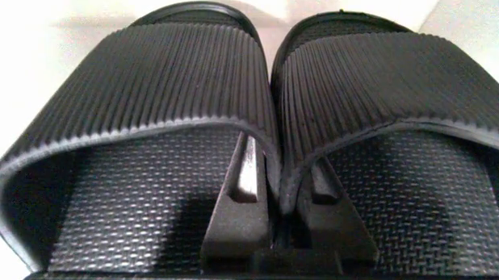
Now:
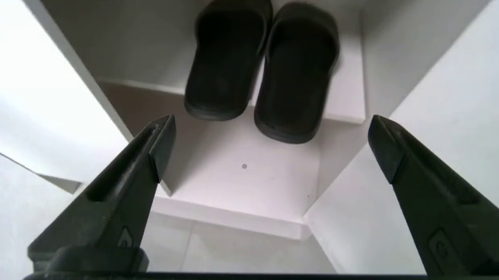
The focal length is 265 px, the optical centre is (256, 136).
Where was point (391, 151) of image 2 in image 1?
on the gripper
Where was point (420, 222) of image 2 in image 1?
on the gripper
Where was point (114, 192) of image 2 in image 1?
on the gripper
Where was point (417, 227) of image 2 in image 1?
on the gripper
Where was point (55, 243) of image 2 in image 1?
on the gripper
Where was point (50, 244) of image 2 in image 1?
on the gripper
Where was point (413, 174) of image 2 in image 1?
on the gripper
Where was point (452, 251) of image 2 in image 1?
on the gripper
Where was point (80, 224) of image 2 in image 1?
on the gripper
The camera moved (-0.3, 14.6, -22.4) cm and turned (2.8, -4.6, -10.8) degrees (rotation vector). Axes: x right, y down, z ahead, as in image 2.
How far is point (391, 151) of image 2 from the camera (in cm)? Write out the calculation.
In image 1: it moves with the camera, so can't triangulate
Depth by eye ≈ 10.8 cm
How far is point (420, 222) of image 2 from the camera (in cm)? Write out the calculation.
In image 1: it moves with the camera, so can't triangulate
Depth by eye ≈ 9.0 cm
